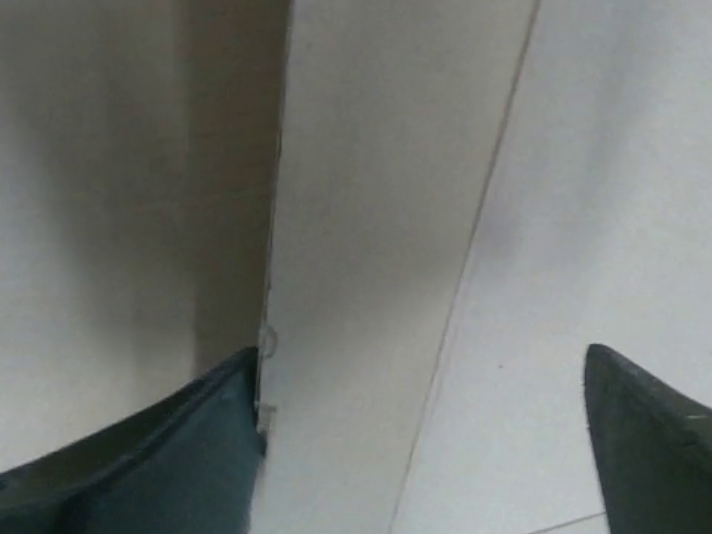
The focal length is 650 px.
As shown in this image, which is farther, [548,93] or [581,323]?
[581,323]

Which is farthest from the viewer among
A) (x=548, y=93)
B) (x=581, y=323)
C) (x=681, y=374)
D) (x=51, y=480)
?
(x=681, y=374)

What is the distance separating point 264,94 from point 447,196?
0.156 ft

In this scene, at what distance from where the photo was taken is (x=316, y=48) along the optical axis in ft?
0.407

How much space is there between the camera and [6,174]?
12.8 cm

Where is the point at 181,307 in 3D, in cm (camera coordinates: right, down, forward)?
(-3.9, 0.9, 15.4)

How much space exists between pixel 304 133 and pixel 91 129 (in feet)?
0.129

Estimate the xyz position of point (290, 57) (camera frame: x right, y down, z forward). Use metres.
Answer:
(-0.012, -0.039, 0.124)

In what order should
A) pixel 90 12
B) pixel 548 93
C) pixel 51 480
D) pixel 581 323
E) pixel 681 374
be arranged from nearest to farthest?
pixel 51 480 → pixel 90 12 → pixel 548 93 → pixel 581 323 → pixel 681 374

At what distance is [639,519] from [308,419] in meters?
0.102

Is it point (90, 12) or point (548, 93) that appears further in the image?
point (548, 93)

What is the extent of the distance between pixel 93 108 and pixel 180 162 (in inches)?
0.71

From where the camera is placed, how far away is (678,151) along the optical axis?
163 mm

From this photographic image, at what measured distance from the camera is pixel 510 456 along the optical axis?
0.747 feet

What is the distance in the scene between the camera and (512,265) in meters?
0.169

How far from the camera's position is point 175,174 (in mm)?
135

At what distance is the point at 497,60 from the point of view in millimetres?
133

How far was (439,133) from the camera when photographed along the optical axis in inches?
5.48

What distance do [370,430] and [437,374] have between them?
27mm

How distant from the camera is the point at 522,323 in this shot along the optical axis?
0.605ft

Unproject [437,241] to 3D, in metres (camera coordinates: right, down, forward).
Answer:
(0.020, -0.006, 0.158)

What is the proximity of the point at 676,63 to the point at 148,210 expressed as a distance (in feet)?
0.406

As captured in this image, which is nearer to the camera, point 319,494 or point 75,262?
point 75,262
